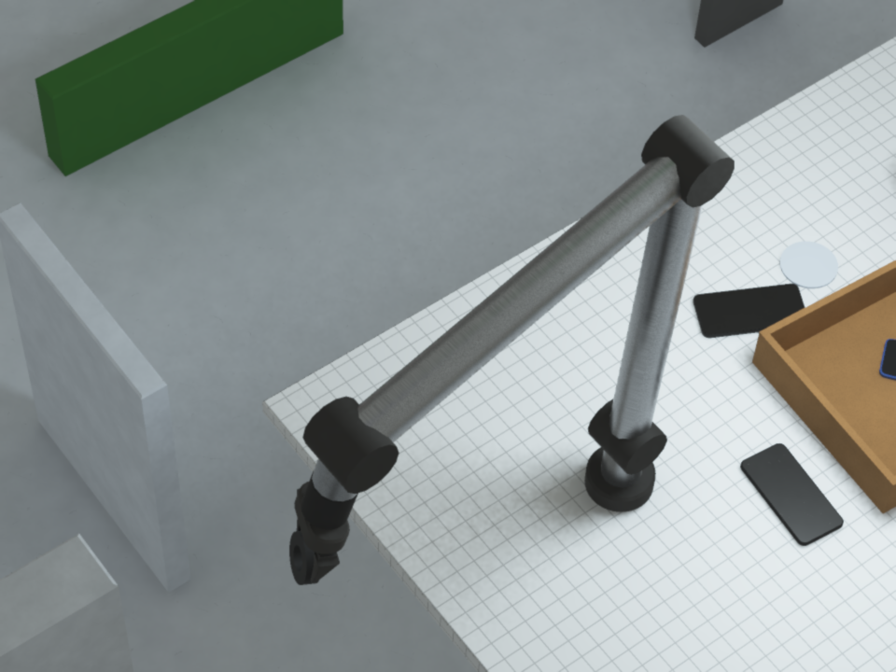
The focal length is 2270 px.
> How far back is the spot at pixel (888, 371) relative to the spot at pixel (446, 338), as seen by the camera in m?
Approximately 0.74 meters
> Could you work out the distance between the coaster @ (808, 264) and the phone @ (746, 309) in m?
Approximately 0.13 meters
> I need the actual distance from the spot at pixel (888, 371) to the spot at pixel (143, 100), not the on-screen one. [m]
Approximately 1.92 meters
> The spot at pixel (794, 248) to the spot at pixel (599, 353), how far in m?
Approximately 0.36 meters
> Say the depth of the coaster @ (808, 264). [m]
Approximately 3.37 meters
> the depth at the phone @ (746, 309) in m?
Approximately 3.32 meters
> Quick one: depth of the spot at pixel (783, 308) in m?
Approximately 3.32 meters
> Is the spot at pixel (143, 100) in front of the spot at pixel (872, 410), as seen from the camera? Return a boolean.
False
